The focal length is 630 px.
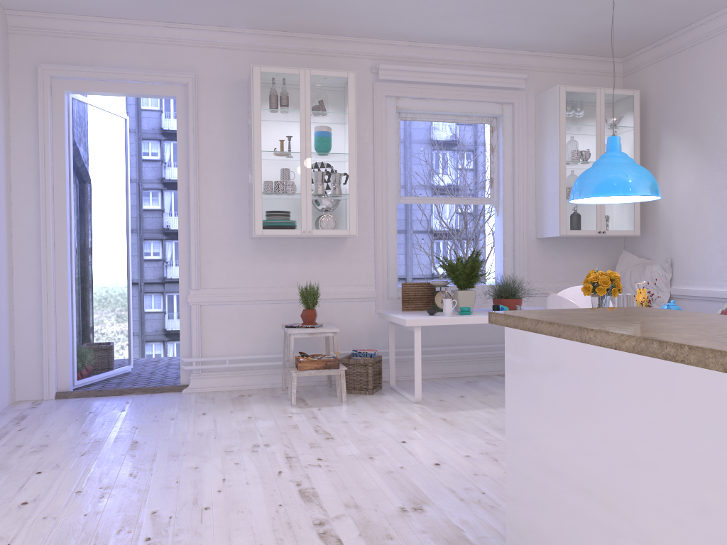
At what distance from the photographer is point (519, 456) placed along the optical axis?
7.03 ft

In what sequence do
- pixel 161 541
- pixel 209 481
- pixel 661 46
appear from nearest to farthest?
1. pixel 161 541
2. pixel 209 481
3. pixel 661 46

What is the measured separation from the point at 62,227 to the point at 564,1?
4.16 meters

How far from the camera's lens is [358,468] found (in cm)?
314

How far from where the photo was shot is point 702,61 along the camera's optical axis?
5.10m

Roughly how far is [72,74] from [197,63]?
37.3 inches

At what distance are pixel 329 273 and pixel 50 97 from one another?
2556mm

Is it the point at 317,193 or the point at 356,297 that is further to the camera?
the point at 356,297

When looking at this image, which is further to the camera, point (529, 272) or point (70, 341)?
point (529, 272)

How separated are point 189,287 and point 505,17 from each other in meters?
3.30

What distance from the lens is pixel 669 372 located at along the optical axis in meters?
1.44

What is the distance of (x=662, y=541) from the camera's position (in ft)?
4.84

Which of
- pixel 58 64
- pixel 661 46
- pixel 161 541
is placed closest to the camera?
pixel 161 541

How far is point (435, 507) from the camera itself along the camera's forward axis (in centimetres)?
263

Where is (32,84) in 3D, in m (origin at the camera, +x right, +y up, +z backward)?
(-2.52, 1.43, -4.78)

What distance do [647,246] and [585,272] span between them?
1.91ft

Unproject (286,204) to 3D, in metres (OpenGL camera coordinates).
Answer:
(-0.60, 0.53, -4.87)

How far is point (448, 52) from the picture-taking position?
558 centimetres

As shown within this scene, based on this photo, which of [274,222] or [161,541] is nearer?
[161,541]

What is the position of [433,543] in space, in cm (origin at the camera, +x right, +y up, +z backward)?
(26, -99, -230)

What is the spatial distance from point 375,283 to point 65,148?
2703mm

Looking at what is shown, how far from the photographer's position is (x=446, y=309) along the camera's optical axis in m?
4.70

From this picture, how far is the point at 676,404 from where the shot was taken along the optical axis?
4.67 feet
